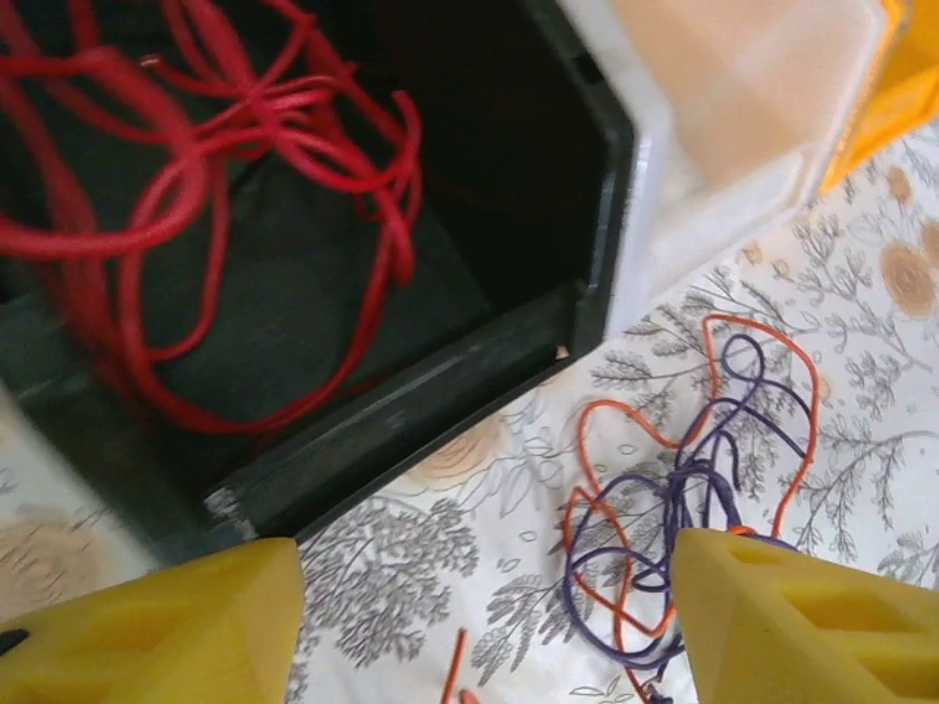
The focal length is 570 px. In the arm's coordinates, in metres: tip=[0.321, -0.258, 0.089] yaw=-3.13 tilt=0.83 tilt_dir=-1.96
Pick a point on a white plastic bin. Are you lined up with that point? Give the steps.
White plastic bin: at (760, 79)
Going straight down, the gripper lands at: (382, 549)
Offset right in the image ≈ 0.121 m
Offset up in the image ≈ 0.158 m
Image right, in the arm's axes = (cos(yaw), sin(yaw)) = (cos(-3.13), sin(-3.13)) = (-1.000, -0.012)
Image up, in the arm's axes = (-sin(yaw), cos(yaw)) = (0.012, -1.000)
Move = offset right × image right + offset up × image up = 0.121 × (-1.000, -0.012) + 0.158 × (0.012, -1.000) = (-0.119, -0.159) m
New position = tip + move = (0.321, -0.258) + (-0.119, -0.159) = (0.202, -0.417) m
Distance to move = √((-0.119)² + (-0.159)²) = 0.199 m
Lined up (within 0.02 m)? 0.199 ≥ 0.02, so no
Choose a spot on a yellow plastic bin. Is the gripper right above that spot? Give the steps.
Yellow plastic bin: at (904, 96)
Going straight down, the gripper lands at: (382, 549)
Offset right in the image ≈ 0.209 m
Offset up in the image ≈ 0.180 m
Image right, in the arm's axes = (cos(yaw), sin(yaw)) = (cos(-3.13), sin(-3.13)) = (-1.000, -0.012)
Image up, in the arm's axes = (-sin(yaw), cos(yaw)) = (0.012, -1.000)
Move = offset right × image right + offset up × image up = 0.209 × (-1.000, -0.012) + 0.180 × (0.012, -1.000) = (-0.207, -0.183) m
New position = tip + move = (0.321, -0.258) + (-0.207, -0.183) = (0.114, -0.441) m
Distance to move = √((-0.207)² + (-0.183)²) = 0.276 m
Lined up (within 0.02 m)? 0.276 ≥ 0.02, so no
